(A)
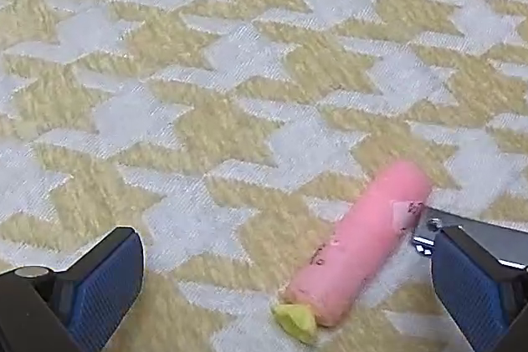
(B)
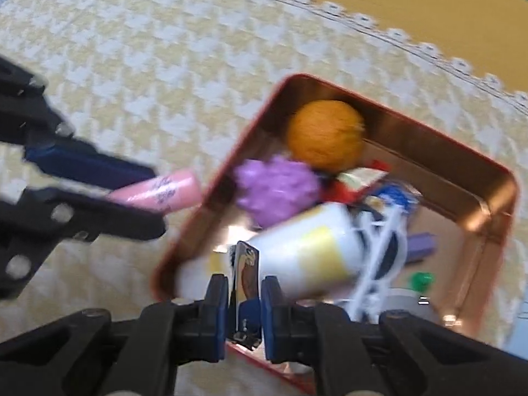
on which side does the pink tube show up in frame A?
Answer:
right
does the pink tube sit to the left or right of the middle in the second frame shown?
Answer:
left
